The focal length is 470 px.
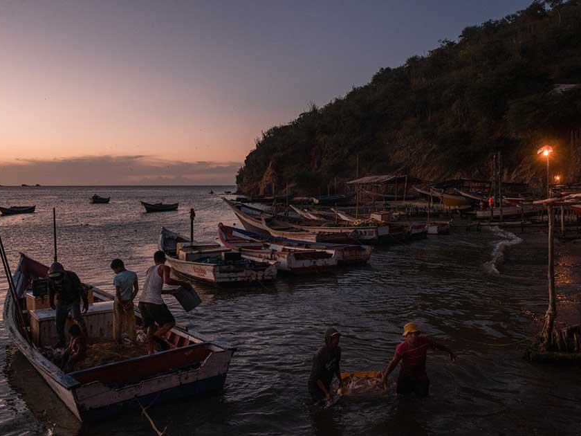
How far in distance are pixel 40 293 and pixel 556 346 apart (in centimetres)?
1079

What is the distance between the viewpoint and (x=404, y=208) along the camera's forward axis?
4881 centimetres

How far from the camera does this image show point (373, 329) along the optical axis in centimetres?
1224

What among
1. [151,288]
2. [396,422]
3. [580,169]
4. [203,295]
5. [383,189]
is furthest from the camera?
[383,189]

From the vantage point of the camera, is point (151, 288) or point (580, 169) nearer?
point (151, 288)

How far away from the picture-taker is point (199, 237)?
133ft

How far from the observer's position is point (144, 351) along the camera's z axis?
886 cm

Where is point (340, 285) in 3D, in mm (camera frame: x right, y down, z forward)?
(1945, 2599, 18167)

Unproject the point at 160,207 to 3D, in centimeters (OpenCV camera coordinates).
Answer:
(-2010, -154, 7425)

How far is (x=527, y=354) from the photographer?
910 cm

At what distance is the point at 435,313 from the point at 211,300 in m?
7.66

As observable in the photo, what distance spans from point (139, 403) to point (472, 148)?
57.9 meters

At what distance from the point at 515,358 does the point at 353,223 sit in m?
24.4

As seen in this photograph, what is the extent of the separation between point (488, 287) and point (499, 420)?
971 cm

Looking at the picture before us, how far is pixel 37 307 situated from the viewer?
35.7 feet

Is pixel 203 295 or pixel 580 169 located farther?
pixel 580 169

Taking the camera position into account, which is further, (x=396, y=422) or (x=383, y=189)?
(x=383, y=189)

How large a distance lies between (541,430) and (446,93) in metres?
73.8

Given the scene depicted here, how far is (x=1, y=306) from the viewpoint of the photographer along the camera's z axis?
16549 millimetres

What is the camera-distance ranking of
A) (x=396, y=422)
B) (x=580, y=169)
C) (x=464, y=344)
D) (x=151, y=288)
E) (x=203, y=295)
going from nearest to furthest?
(x=396, y=422), (x=151, y=288), (x=464, y=344), (x=203, y=295), (x=580, y=169)

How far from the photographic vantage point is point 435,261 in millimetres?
22500

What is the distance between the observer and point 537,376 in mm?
8361

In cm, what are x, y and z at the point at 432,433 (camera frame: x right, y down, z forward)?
(210, 319, 691)
